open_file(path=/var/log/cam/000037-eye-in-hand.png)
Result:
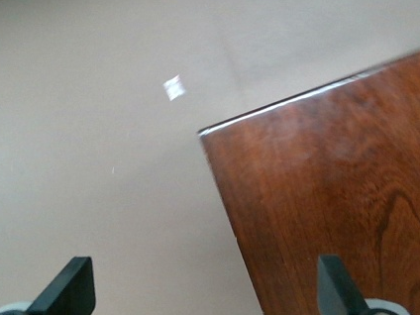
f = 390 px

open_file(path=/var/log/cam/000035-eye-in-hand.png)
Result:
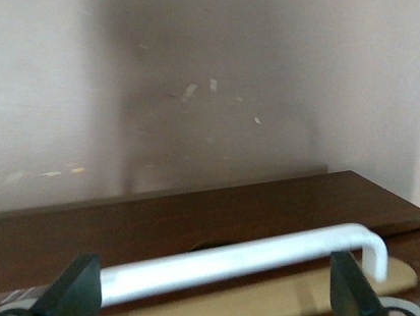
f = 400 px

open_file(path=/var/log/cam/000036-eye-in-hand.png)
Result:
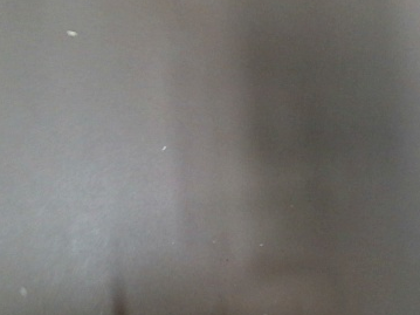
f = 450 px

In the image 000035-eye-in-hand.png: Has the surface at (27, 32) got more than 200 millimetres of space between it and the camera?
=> Yes
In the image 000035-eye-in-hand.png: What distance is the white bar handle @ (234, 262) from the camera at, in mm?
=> About 200 millimetres
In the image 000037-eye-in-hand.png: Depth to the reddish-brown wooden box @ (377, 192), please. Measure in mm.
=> About 349 millimetres
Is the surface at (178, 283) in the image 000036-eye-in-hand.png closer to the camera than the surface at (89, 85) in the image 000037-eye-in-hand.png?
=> Yes
